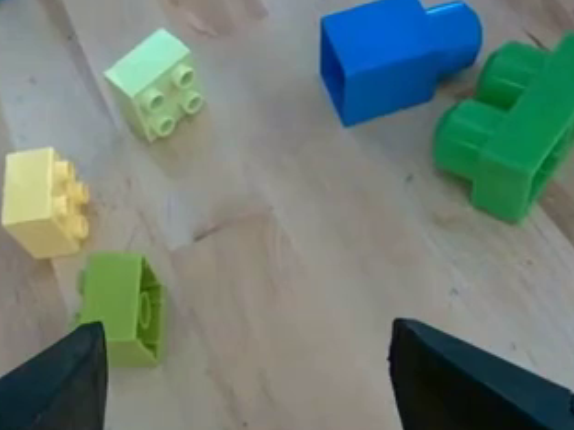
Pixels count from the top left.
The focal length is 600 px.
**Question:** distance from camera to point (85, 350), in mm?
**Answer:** Close to 87 mm.

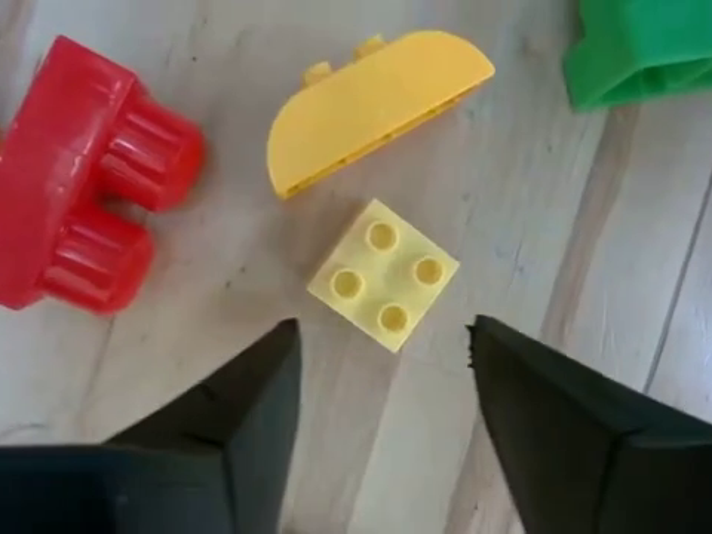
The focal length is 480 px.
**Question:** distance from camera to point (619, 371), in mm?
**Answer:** Close to 168 mm.

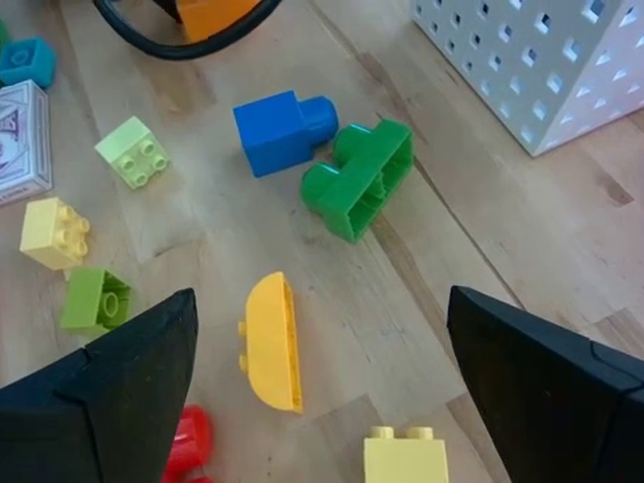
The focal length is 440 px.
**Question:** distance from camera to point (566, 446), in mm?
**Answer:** Close to 71 mm.

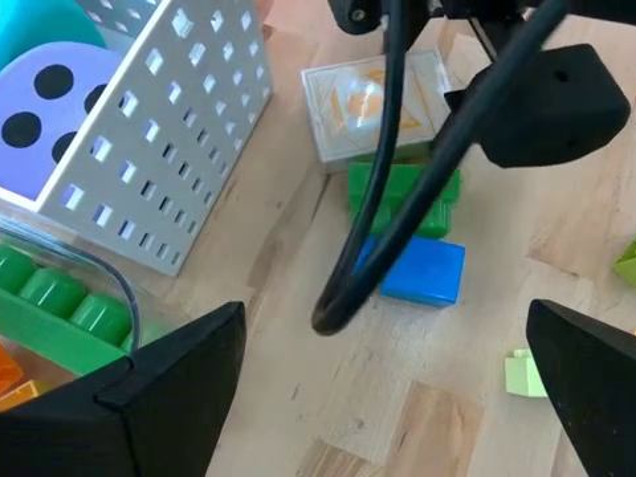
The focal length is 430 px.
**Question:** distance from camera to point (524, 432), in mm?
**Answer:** Close to 228 mm.

